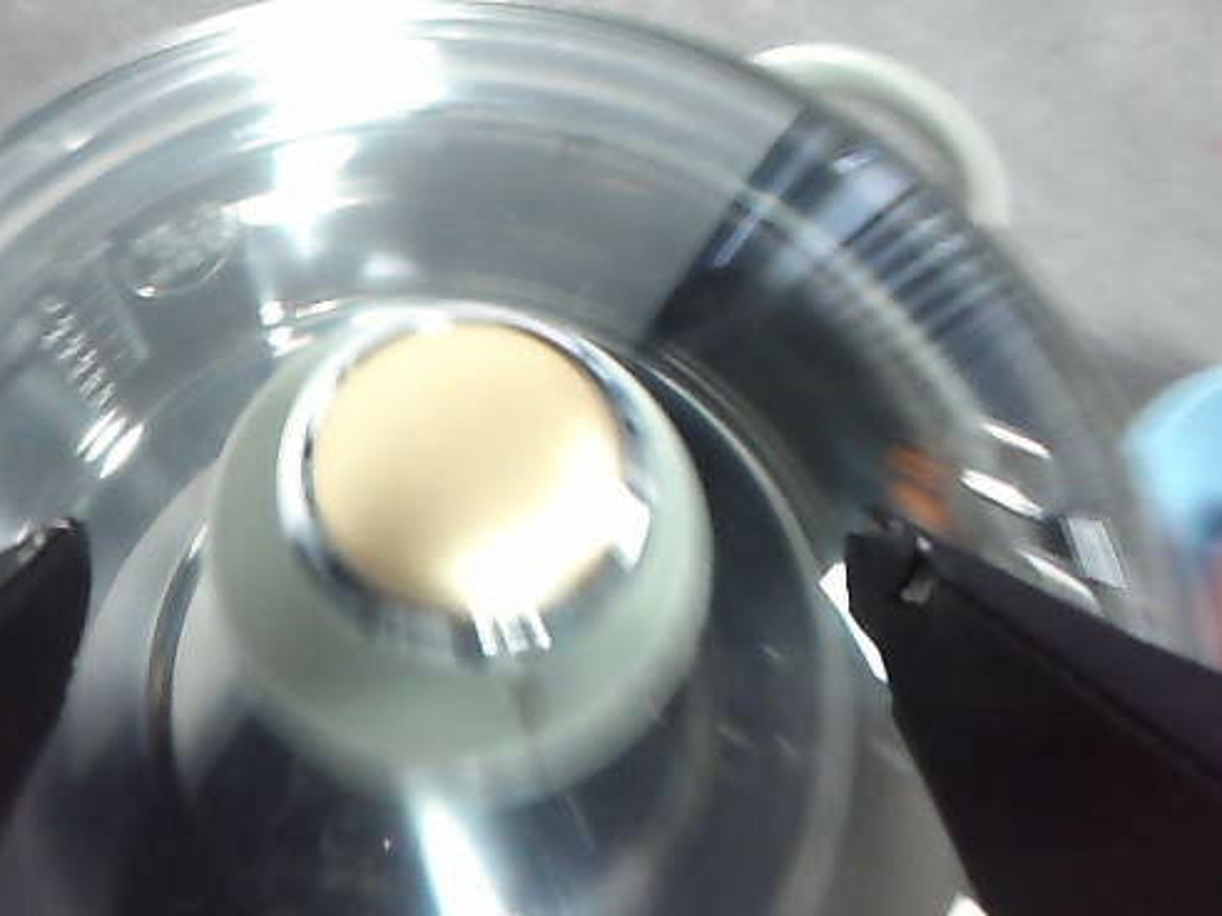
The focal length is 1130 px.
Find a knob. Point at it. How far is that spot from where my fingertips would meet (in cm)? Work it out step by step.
Where the fingertips would meet: at (473, 548), depth ≈ 13.3 cm
Knob: at (456, 471), depth ≈ 14.1 cm
Ahead = object depth - fingertip depth = 14.1 - 13.3 = 0.8 cm
Right of the fingertips ≈ -0.2 cm
Down from the fingertips ≈ -0.8 cm
Straight-line distance = √(ahead² + right² + down²) = √(0.8² + (-0.2)² + (-0.8)²) = 1.1 cm
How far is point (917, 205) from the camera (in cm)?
22.9
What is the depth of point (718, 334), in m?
0.261
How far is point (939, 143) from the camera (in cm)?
25.3
